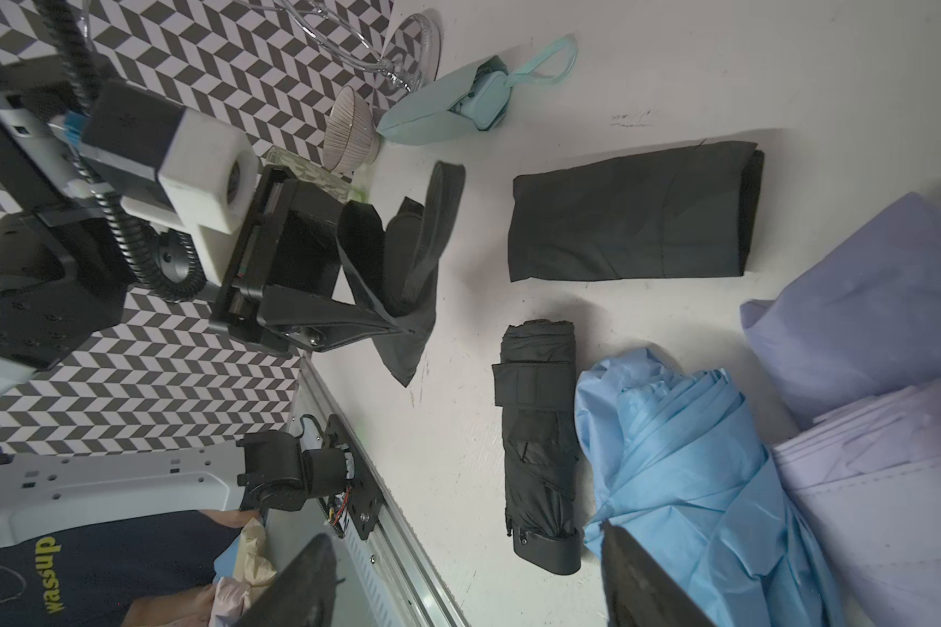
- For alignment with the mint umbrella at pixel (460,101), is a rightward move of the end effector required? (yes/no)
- yes
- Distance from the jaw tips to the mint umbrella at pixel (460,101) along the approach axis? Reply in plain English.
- In the pointing direction, the distance still to close between the jaws and the mint umbrella at pixel (460,101) is 0.359m.
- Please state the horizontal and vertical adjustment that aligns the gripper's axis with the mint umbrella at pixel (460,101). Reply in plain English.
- The sideways and vertical offset from the gripper's axis to the mint umbrella at pixel (460,101) is 0.018m to the right and 0.123m up.
